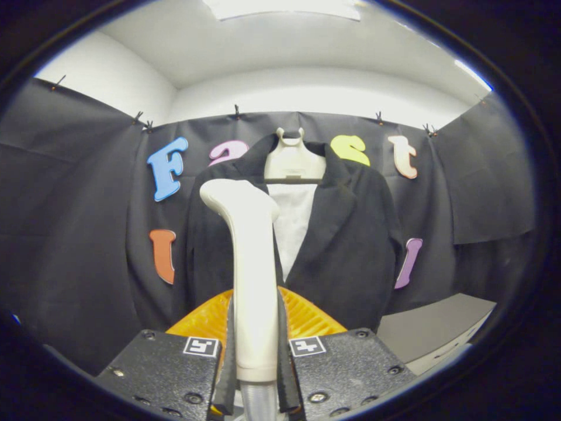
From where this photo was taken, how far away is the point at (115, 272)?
52.7 centimetres.
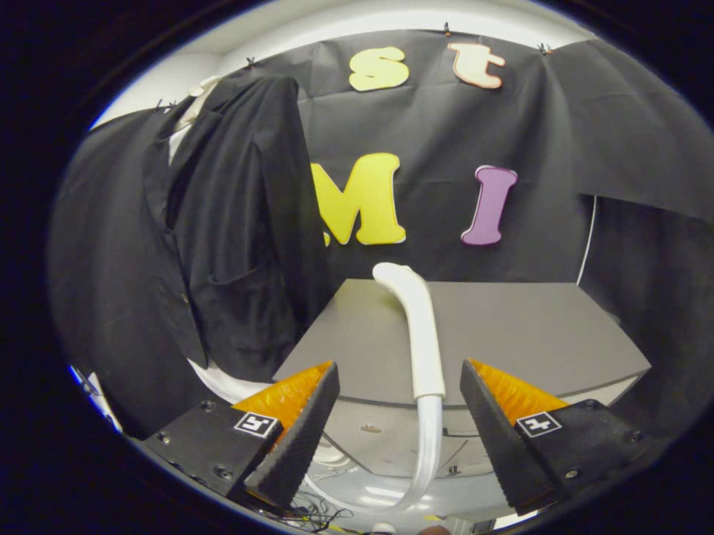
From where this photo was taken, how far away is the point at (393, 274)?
38.4 centimetres.
